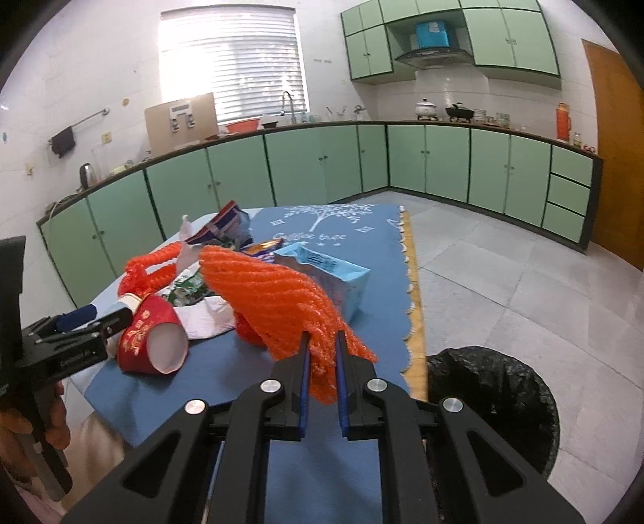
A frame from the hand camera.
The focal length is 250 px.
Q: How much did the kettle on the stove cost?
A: Can't tell from the photo
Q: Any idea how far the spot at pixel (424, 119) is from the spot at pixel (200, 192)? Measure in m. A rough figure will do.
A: about 2.2 m
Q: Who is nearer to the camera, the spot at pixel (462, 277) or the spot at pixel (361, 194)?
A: the spot at pixel (462, 277)
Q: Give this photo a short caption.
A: Gripper tidying a cluttered kitchen table
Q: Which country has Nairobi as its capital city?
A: Nairobi is the capital of Kenya.
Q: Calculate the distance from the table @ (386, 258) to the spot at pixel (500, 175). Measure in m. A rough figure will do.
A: about 2.0 m
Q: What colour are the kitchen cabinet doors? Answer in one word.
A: Green
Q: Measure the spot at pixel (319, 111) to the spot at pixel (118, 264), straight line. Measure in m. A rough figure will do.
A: about 2.4 m
